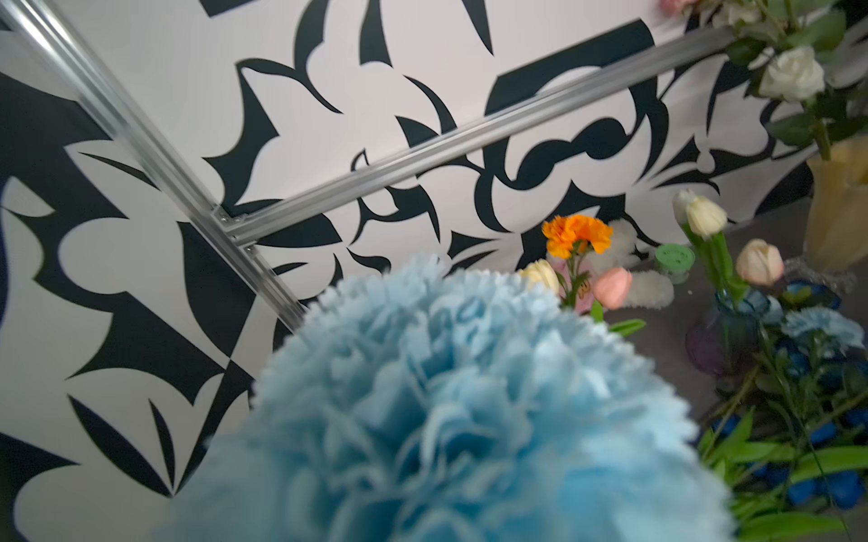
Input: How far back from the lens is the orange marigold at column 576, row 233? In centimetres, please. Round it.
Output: 33 centimetres
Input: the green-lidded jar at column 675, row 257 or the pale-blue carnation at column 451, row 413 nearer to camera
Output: the pale-blue carnation
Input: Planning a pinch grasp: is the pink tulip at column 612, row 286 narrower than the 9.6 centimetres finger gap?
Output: yes
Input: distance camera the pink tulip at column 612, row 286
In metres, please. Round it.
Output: 0.31 metres
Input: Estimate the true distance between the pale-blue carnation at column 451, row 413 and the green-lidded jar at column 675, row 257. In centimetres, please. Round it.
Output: 74 centimetres
